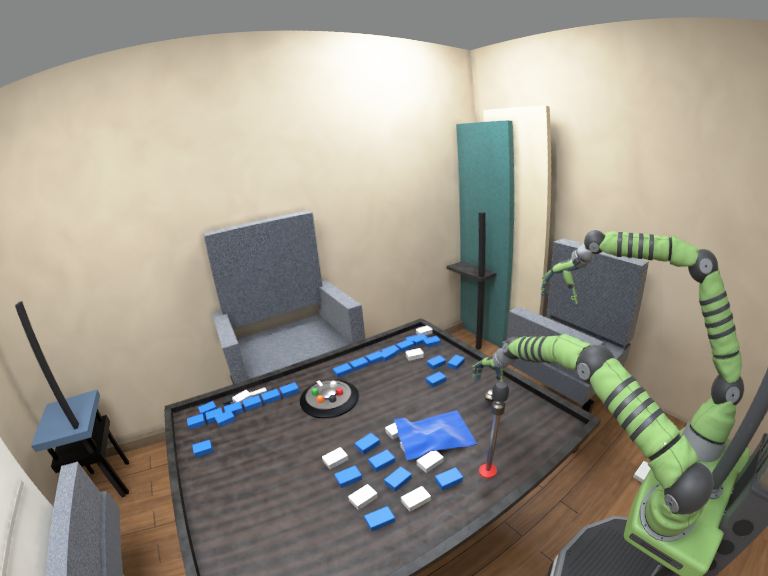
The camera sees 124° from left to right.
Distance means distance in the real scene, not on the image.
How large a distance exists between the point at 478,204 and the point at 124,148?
2.59 meters

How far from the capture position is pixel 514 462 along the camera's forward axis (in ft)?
3.45

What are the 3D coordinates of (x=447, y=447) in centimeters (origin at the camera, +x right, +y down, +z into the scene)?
(22.0, 55.3, 113.6)

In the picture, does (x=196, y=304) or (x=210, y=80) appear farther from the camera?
(x=196, y=304)

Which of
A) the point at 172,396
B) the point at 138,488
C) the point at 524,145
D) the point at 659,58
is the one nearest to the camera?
the point at 659,58

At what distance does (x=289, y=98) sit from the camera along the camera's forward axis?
2.00 meters

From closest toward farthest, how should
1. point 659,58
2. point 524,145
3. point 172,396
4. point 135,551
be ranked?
1. point 135,551
2. point 659,58
3. point 172,396
4. point 524,145

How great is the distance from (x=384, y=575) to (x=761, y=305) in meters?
2.31

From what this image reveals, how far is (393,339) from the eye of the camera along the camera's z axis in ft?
6.25

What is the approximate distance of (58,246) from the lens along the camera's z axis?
1472mm

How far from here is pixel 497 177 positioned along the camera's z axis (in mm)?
2538

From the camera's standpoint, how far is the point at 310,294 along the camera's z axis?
236.0cm

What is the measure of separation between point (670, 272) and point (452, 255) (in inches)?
72.28

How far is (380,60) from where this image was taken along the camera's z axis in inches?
87.40

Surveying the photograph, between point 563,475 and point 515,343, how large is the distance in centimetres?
123.7

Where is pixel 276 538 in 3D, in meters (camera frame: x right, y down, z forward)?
(-0.318, 0.741, 0.837)

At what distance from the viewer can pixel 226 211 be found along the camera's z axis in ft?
6.62

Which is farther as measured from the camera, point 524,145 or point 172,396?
point 524,145

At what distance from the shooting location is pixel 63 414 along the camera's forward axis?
1429 millimetres

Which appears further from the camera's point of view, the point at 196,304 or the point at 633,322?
the point at 196,304

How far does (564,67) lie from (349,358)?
2.39m

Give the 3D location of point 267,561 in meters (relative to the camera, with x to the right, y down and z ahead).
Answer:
(-0.329, 0.773, 0.760)

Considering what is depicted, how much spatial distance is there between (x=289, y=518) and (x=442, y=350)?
1108 mm
